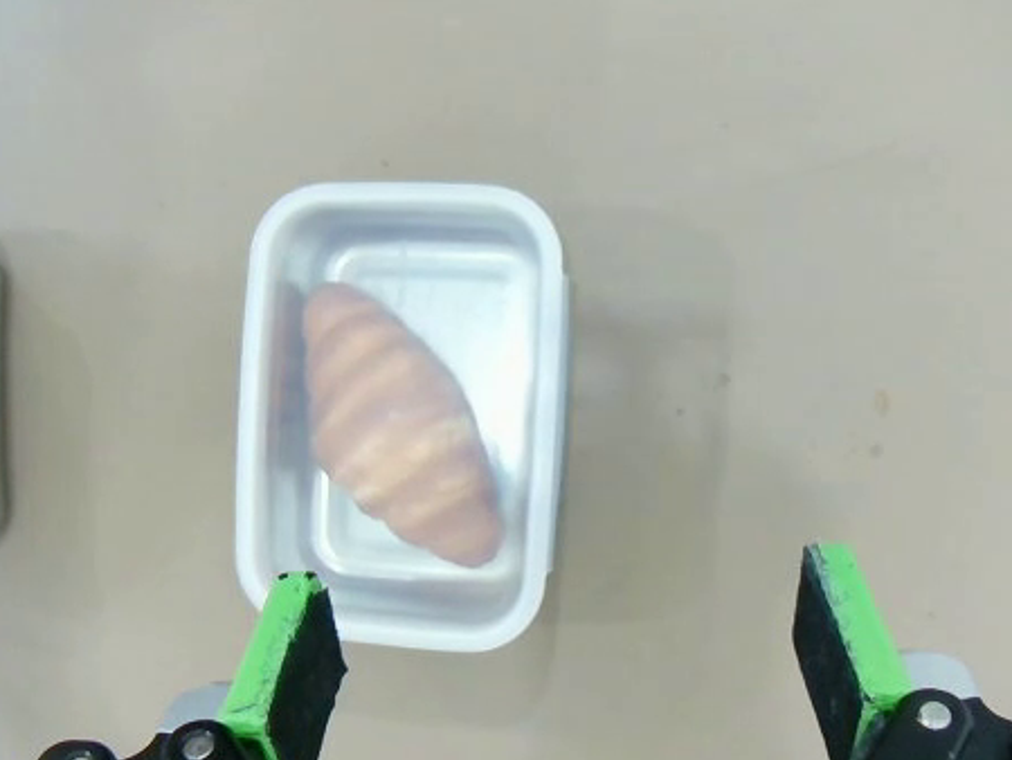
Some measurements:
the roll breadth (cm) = 7.1
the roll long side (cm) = 13.2
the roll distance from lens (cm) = 34.7
